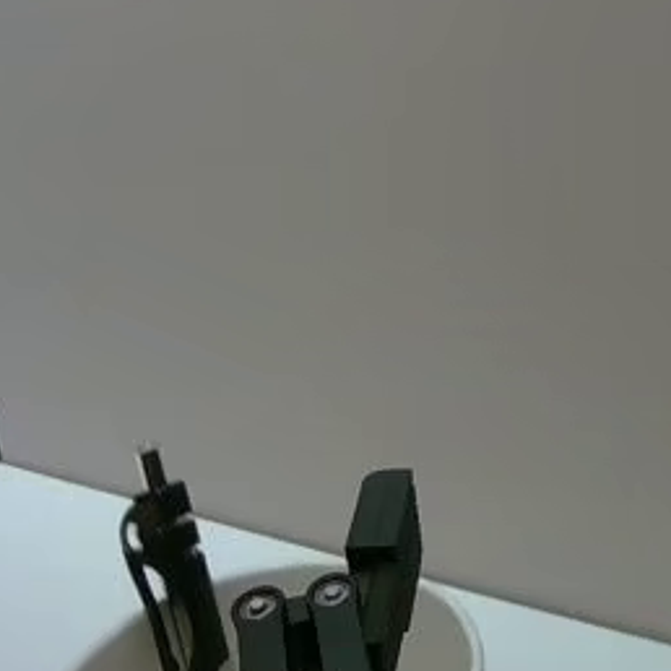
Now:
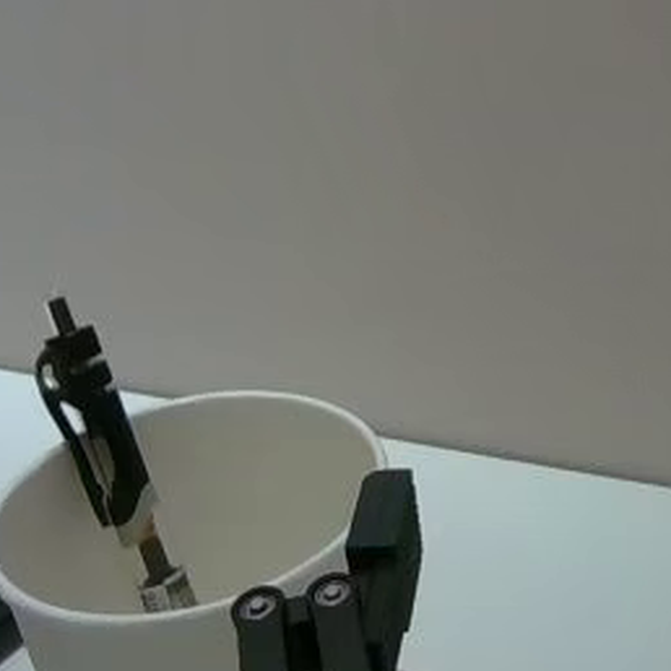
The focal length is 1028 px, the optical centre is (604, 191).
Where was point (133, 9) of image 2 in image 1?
[269, 142]
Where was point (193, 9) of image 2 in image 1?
[326, 144]
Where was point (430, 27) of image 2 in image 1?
[559, 168]
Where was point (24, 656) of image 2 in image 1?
out of view
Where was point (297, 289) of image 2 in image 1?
[412, 435]
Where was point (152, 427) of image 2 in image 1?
[237, 596]
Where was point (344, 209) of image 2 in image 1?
[463, 353]
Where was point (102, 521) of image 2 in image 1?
out of view
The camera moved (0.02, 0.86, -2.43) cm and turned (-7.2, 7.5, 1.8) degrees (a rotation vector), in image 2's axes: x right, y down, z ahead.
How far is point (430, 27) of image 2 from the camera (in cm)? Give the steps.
Match in image 1: (559, 168)
Lens distortion: small
With the camera's turn undone = (559, 168) rotated by (7.2, -7.5, -1.8) degrees = (418, 40)
Shift in y = 40 - 27 = 13 px
Pixels from centre = 40 - 191 = -151 px
Depth = (focal length * move down - pixels from centre * move ahead) / shift = (1028 * 0.86 - (-151) * (-2.43)) / 13 = (884.08 - 366.93) / 13 = 517.15 / 13 = 39.8 cm
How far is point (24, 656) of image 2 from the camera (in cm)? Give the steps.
Match in image 1: out of view, so can't triangulate
Estimated depth ~ 34.0 cm
